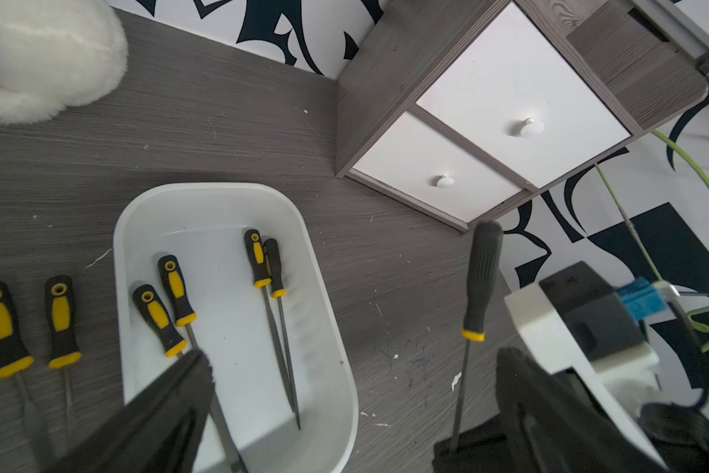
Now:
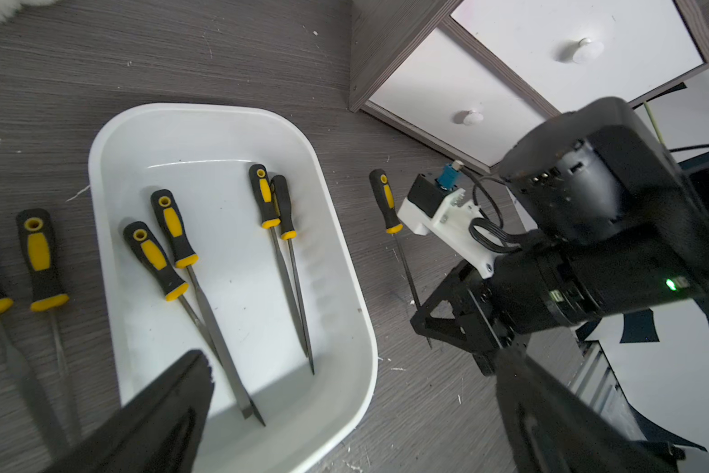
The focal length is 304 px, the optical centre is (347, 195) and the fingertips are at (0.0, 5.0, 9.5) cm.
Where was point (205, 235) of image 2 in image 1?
[204, 295]
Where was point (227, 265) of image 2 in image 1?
[221, 323]
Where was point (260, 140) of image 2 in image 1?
[255, 209]
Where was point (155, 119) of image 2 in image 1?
[169, 197]
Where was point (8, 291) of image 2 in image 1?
[31, 350]
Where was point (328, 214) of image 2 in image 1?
[313, 273]
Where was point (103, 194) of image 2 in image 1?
[124, 261]
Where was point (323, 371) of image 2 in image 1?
[308, 426]
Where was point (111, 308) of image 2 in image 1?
[124, 364]
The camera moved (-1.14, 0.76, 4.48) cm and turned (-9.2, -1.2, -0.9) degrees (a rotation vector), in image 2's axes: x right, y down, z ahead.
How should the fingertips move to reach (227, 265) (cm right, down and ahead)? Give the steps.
In image 1: (221, 323)
Lens distortion: small
Corrected for the turn = (221, 323) rotated by (9.2, 1.2, 0.9) degrees = (233, 266)
Shift in x = 233 - 227 = 6 px, too small to triangulate
Estimated depth: about 26.1 cm
Right of the camera: about -10.4 cm
Down from the camera: about 5.6 cm
Offset = (right, down, depth) - fingertips = (-10.4, 5.6, 26.1) - (0.0, 5.0, 9.5) = (-10.4, 0.6, 16.6) cm
Between the fingers? no
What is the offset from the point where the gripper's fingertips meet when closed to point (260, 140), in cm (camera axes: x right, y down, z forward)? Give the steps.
In image 1: (255, 209)
Lens distortion: small, but non-square pixels can throw off triangulation
Estimated depth: about 28.8 cm
Right of the camera: about -8.3 cm
Down from the camera: about -4.9 cm
Offset = (right, down, depth) - fingertips = (-8.3, -4.9, 28.8) - (0.0, 5.0, 9.5) = (-8.3, -9.9, 19.3) cm
Between the fingers? no
